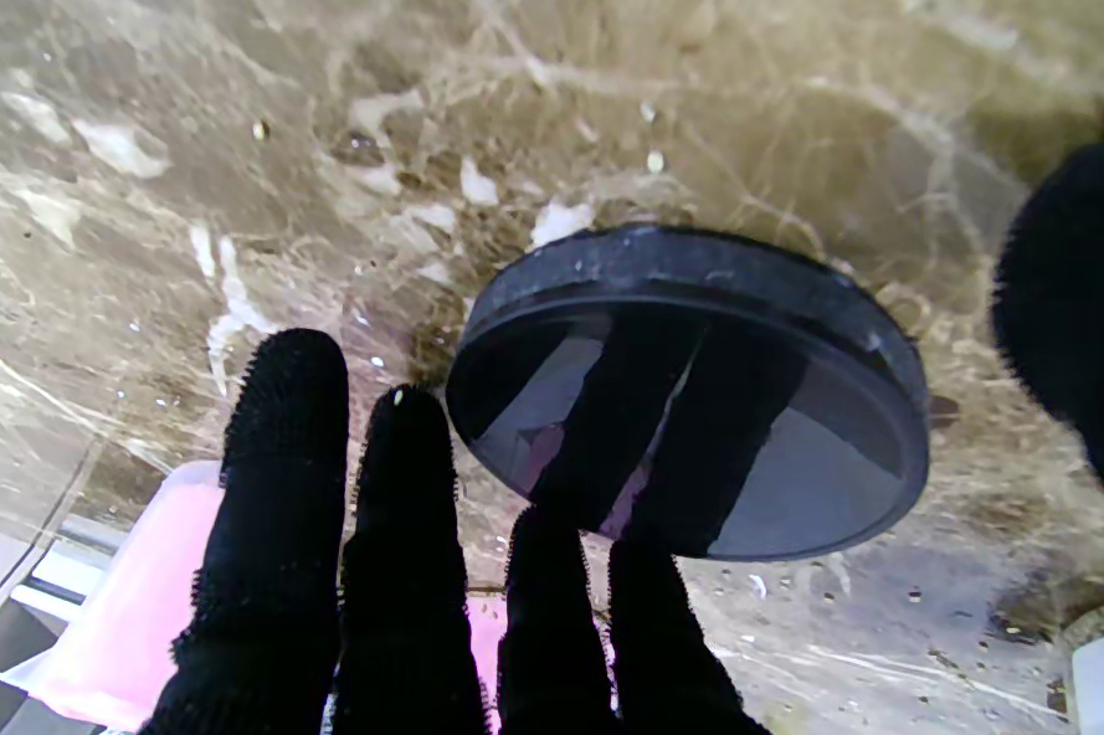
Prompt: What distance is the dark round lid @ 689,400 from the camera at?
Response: Around 10.7cm.

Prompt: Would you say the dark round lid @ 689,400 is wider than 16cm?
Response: No.

